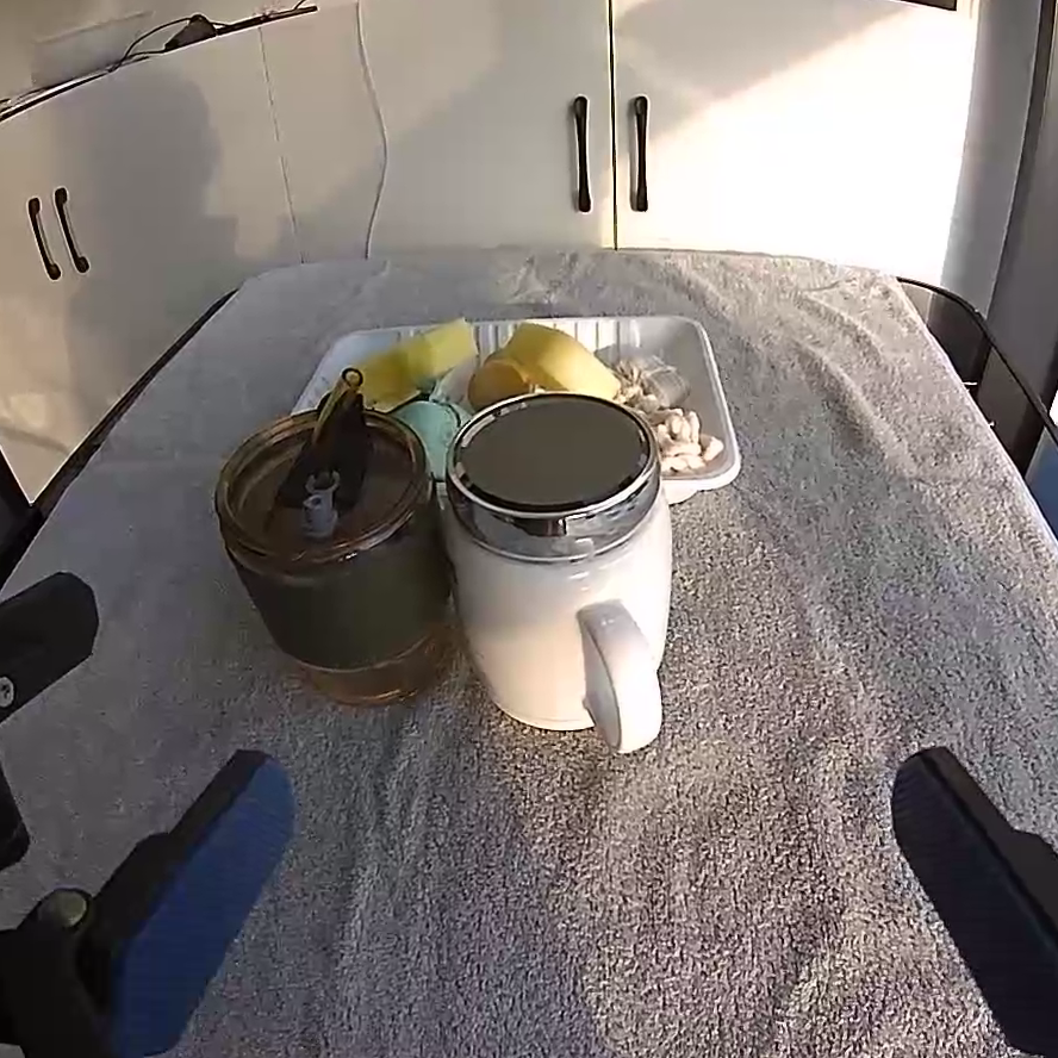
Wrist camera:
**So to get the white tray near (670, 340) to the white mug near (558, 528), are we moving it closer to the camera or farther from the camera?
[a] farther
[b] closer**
[b] closer

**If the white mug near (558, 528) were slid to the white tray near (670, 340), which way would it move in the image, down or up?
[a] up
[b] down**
[a] up

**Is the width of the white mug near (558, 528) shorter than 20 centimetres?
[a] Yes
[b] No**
[a] Yes

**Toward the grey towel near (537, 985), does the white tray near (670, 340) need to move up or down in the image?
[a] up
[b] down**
[b] down

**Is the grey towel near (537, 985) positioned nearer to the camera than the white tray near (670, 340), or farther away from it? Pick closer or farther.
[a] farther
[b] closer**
[b] closer

